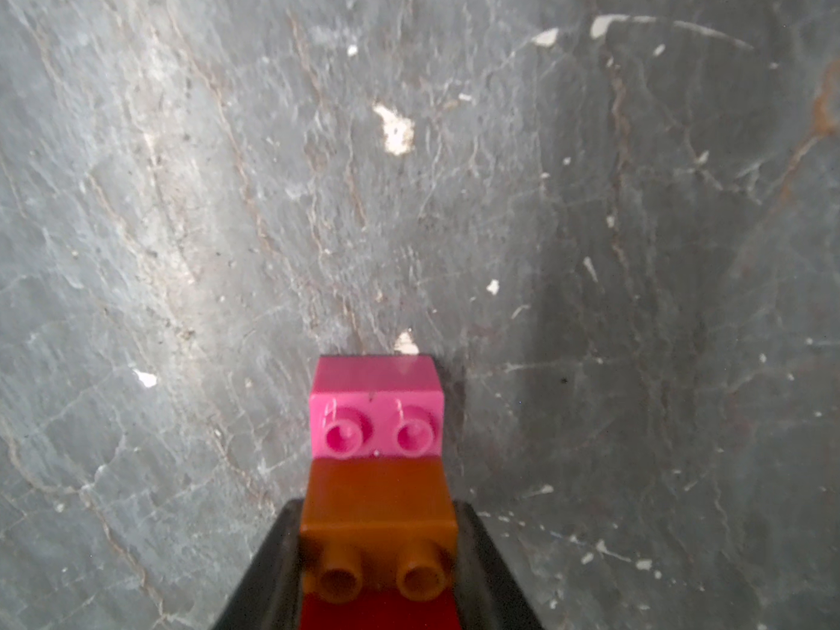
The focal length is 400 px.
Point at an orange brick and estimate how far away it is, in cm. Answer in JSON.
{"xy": [380, 530], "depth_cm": 8.0}
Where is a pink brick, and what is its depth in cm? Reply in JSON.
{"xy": [376, 397], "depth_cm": 9.4}
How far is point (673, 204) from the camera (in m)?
0.103
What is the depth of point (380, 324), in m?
0.109
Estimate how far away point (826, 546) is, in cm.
13.8
